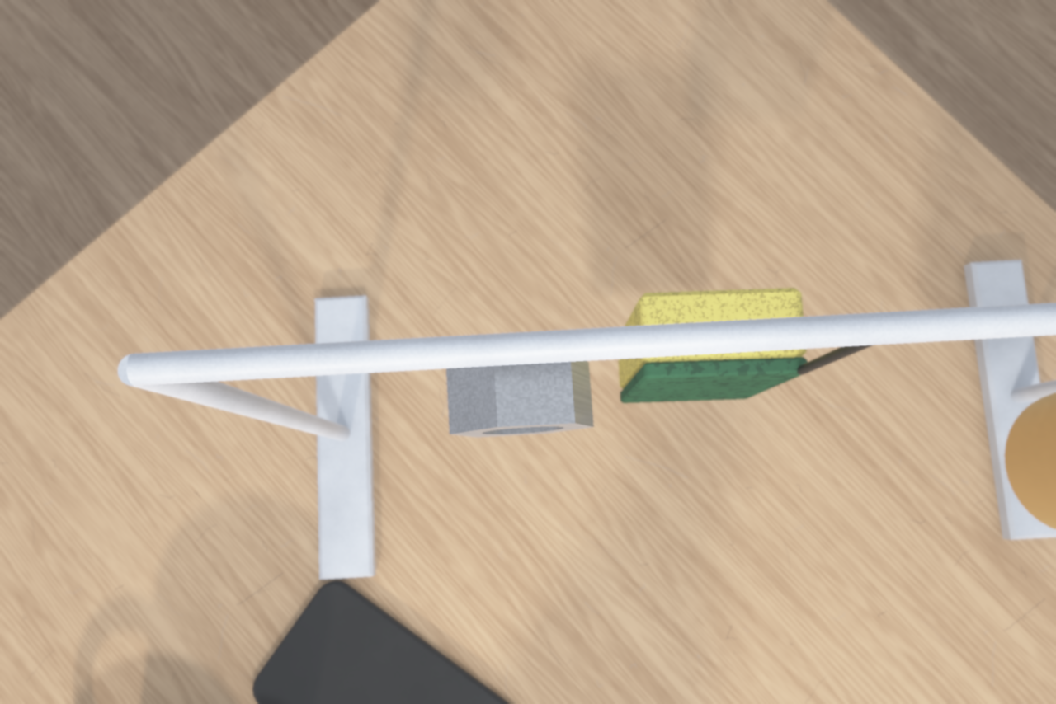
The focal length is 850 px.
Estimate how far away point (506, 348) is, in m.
0.224
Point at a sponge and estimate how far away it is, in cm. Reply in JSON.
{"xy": [710, 368], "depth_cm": 31.1}
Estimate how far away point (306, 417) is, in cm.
38.8
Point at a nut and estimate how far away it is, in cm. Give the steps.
Position in the image: (519, 399)
Edge pixels: (448, 403), (591, 395)
Size in the image = sqrt((591 - 448)^2 + (403 - 395)^2) = 143 px
Physical size: about 4.2 cm
Depth = focal length * physical size / size in the image = 850 * 4.2 / 143 = 25.0 cm
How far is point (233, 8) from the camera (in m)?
1.315
